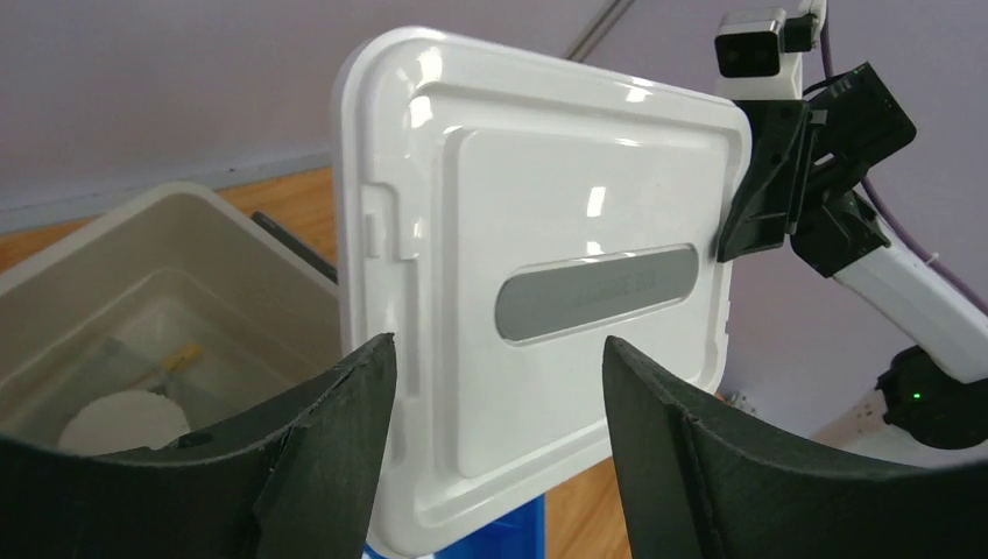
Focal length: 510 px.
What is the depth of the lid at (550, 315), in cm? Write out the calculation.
Actual size ≈ 18.5 cm
Endpoints: (537, 55), (559, 482)
Size in pixels = √((559 − 537)² + (482 − 55)²) = 428 px
Distance = focal length × actual size / size in pixels = 510 × 18.5 / 428 = 22.0 cm
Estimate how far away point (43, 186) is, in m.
0.460
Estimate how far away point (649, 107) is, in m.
0.243
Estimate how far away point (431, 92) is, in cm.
16.6
